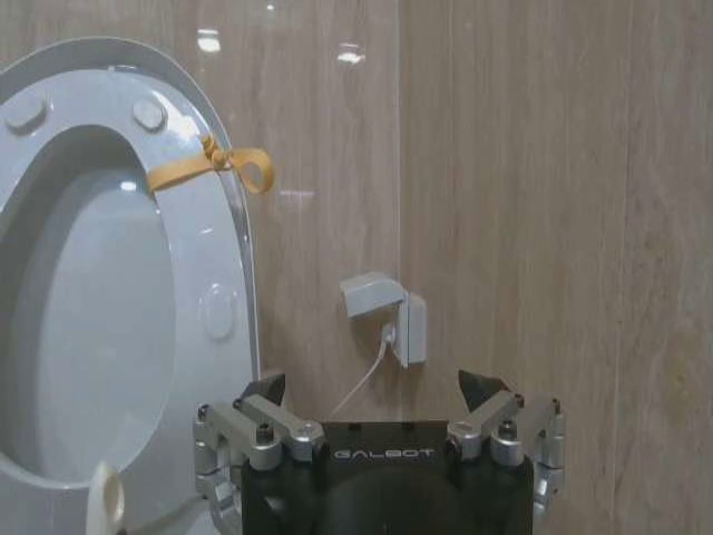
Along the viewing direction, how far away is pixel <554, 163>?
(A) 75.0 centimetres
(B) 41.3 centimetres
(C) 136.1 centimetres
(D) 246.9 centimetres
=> B
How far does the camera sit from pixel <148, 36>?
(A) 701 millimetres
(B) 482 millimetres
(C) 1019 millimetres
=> A
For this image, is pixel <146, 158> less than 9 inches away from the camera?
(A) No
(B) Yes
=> A
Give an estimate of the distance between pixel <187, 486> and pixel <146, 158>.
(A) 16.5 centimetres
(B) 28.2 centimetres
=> B
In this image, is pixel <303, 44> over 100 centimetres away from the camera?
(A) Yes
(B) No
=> B
